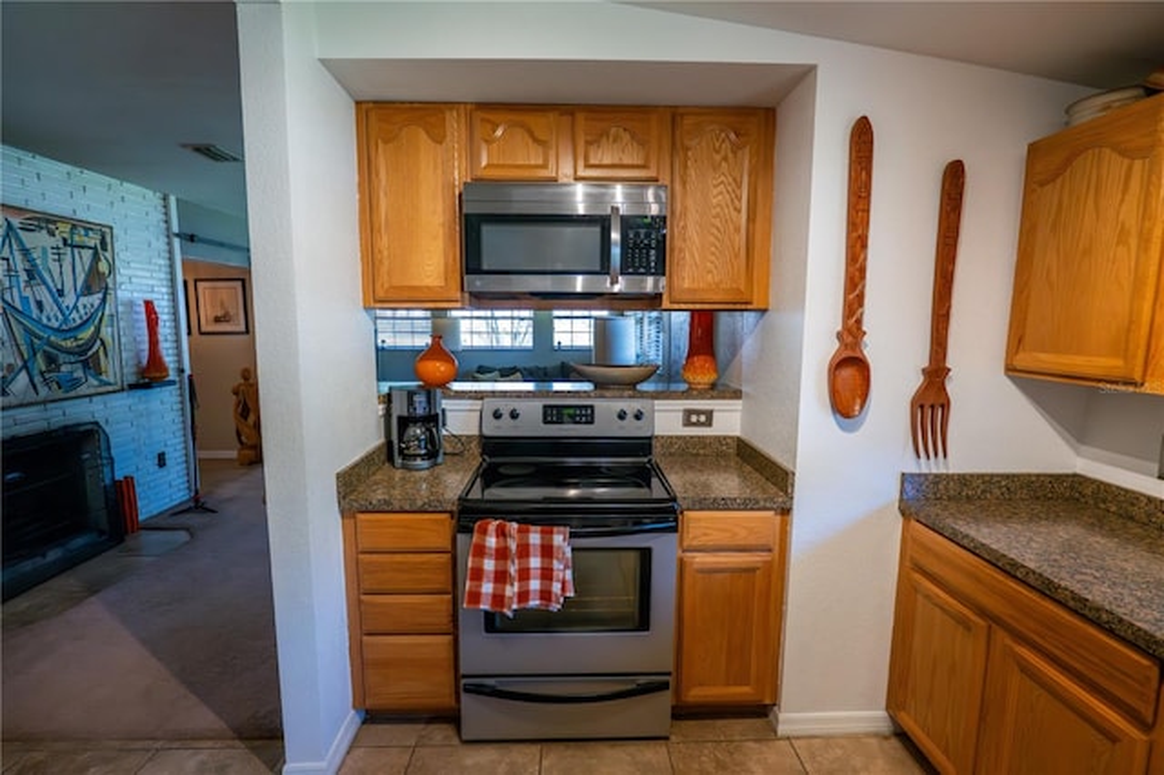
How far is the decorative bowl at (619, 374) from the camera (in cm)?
237.7
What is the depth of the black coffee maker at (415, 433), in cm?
209.2
